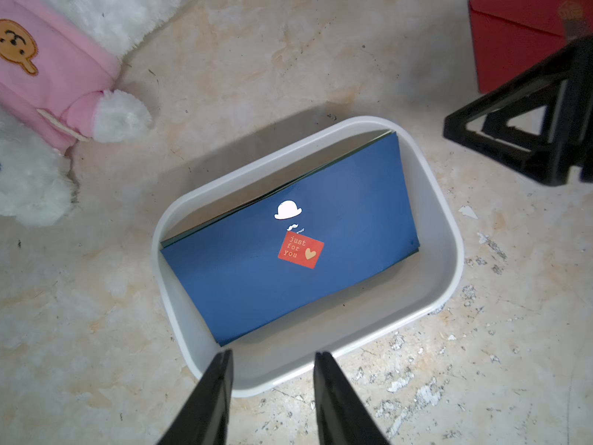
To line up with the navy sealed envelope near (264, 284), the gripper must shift left.
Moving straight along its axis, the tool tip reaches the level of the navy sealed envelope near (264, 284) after 11.7 centimetres.
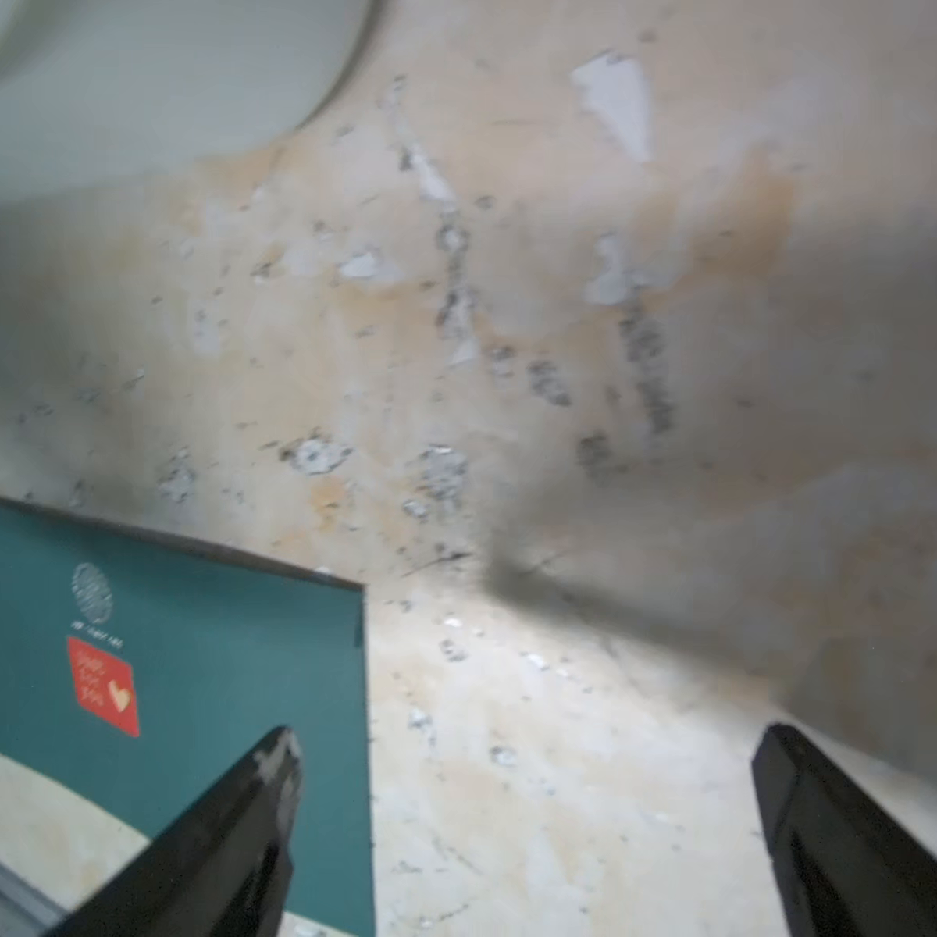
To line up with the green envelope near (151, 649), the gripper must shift left.
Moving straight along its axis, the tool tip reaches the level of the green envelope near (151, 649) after 6.6 centimetres.
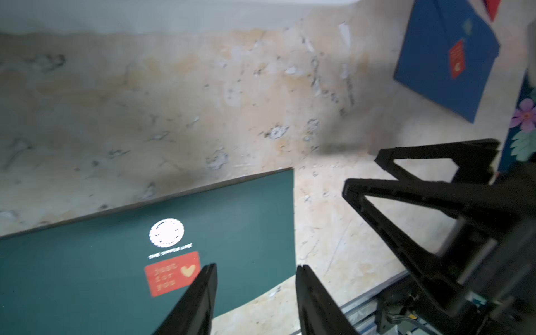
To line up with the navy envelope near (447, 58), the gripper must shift right.
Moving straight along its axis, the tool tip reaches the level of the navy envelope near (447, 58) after 20.9 centimetres.
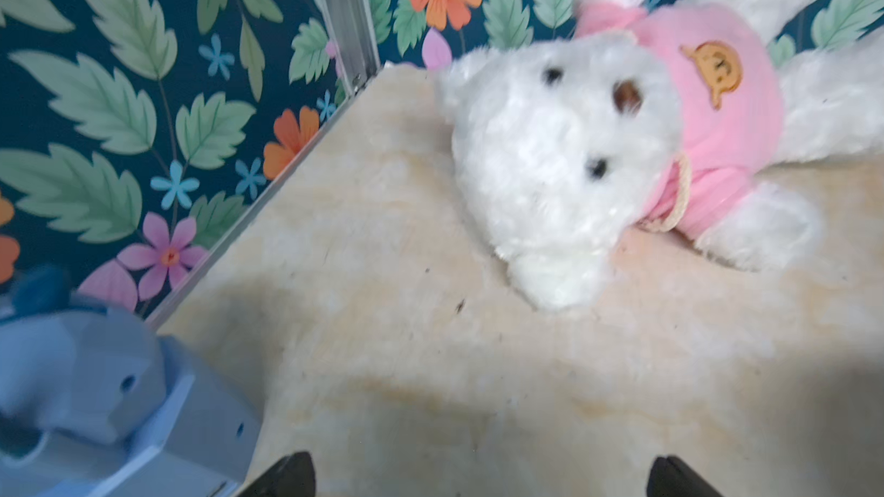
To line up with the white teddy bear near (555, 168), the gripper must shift right.
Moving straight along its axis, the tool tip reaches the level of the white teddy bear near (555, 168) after 11.2 centimetres.
